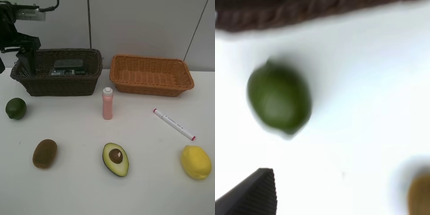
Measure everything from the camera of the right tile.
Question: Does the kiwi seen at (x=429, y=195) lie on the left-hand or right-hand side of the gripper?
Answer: right

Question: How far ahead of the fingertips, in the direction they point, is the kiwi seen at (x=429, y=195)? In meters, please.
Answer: 0.143 m

